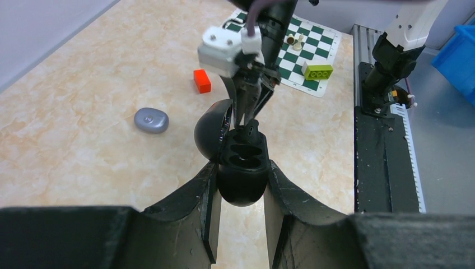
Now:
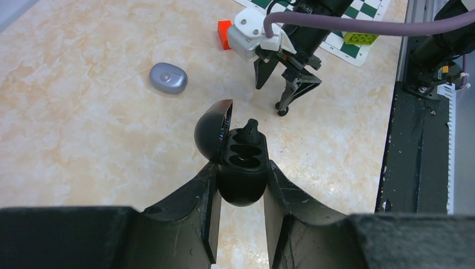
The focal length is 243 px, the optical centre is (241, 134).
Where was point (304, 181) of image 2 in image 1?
hidden
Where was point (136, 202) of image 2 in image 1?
hidden
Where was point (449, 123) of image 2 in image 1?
[406, 136]
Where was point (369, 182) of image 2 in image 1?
[345, 196]
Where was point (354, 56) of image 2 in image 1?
[315, 89]
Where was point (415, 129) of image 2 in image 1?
[378, 144]
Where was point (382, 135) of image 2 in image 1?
[350, 152]
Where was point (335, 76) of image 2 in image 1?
[301, 107]
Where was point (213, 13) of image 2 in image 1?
[189, 65]
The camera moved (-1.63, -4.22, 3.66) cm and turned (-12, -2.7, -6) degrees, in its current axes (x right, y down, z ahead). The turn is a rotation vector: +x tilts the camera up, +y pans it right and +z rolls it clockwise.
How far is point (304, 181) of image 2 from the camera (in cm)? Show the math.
In image 1: hidden, so can't triangulate
Depth by eye ≈ 39.5 cm
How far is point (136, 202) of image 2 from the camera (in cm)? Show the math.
In image 1: hidden, so can't triangulate
Depth by eye ≈ 34.5 cm
